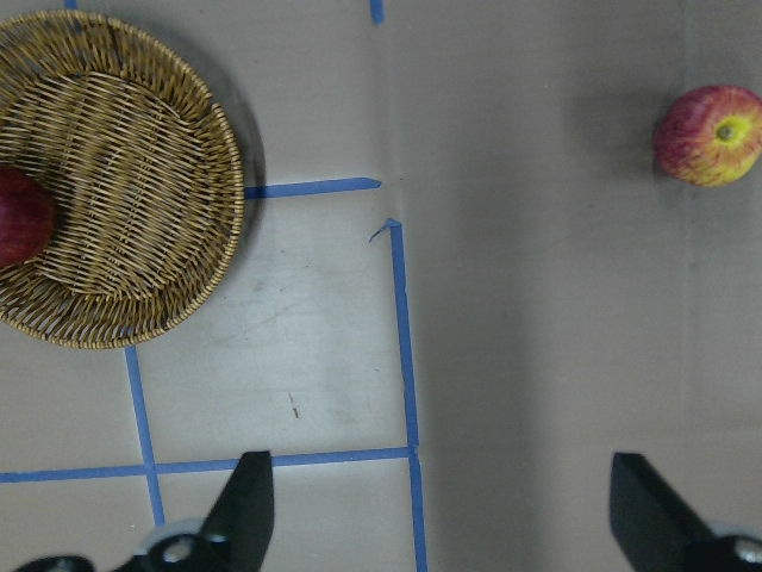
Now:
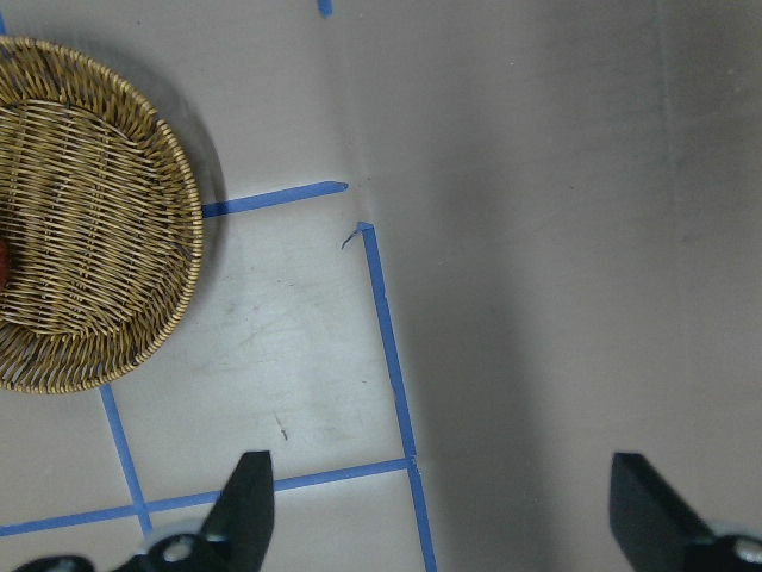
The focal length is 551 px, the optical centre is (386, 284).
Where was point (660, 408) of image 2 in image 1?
[653, 423]
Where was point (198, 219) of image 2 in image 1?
[240, 199]
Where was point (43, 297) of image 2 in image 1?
[83, 257]
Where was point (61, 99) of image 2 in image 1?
[122, 74]
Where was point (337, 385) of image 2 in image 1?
[350, 370]
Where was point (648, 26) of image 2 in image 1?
[677, 63]
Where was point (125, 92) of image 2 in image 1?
[185, 74]
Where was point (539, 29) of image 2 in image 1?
[576, 55]
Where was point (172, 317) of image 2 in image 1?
[205, 288]
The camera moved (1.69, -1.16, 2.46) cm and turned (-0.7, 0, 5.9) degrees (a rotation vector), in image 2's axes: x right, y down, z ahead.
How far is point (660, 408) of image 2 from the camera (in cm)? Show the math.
In image 1: (653, 423)
Lens distortion: small
Without the rotation = (653, 423) rotated by (0.7, 0, -5.9) degrees = (665, 388)
Disparity in y = 388 − 408 = -20 px
Pixels from centre = 388 − 284 = 104 px
Depth = (focal length × move down − pixels from centre × move ahead) / disparity = (551 × (-1.16) − 104 × 2.46) / (-20) = (-639.16 − 255.84) / (-20) = -895 / (-20) = 44.8 cm
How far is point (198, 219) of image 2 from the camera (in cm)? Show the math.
In image 1: (240, 199)
Lens distortion: small
Without the rotation = (240, 199) rotated by (0.7, 0, -5.9) degrees = (231, 208)
Disparity in x = 231 − 198 = 33 px
Pixels from centre = 231 − 386 = -155 px
Depth = (focal length × move right − pixels from centre × move ahead) / disparity = (551 × 1.69 − (-155) × 2.46) / 33 = (931.19 − (-381.3)) / 33 = 1312.49 / 33 = 39.8 cm
